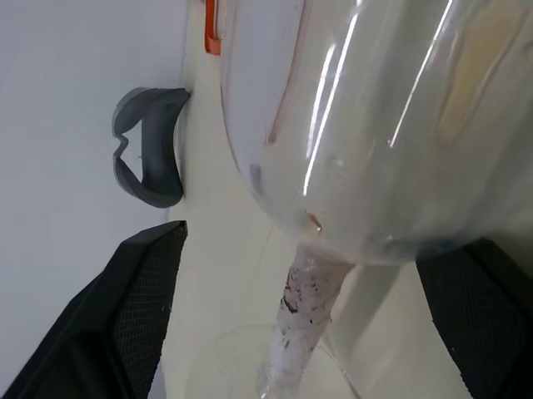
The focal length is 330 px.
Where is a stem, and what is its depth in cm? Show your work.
Position in the image: (305, 307)
Endpoints: (276, 319), (320, 336)
Apparent span = √((320 - 276)² + (336 - 319)²) = 47 px
Real span ≈ 1.5 cm
Distance = focal length · real span / apparent span = 330 · 1.5 / 47 = 10.5 cm
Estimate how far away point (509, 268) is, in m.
0.065
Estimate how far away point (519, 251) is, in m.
0.077
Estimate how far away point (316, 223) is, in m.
0.079
